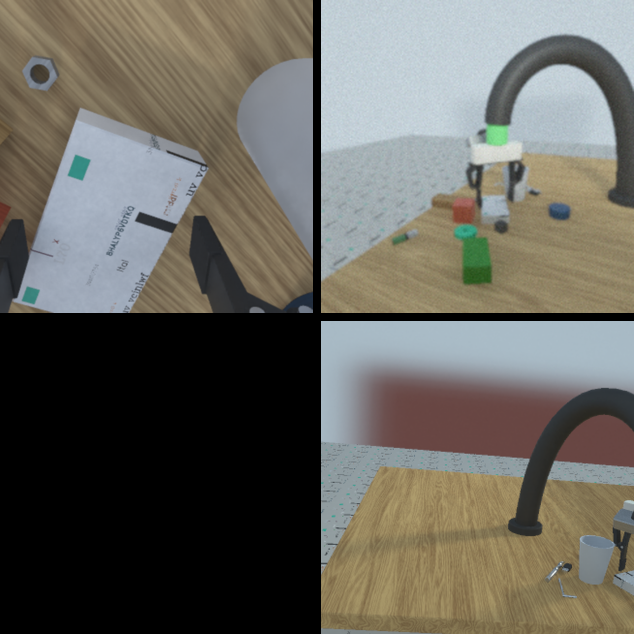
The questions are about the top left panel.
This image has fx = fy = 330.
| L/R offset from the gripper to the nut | left by 32 mm |
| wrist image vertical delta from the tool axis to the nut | up by 68 mm |
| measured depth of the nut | 140 mm |
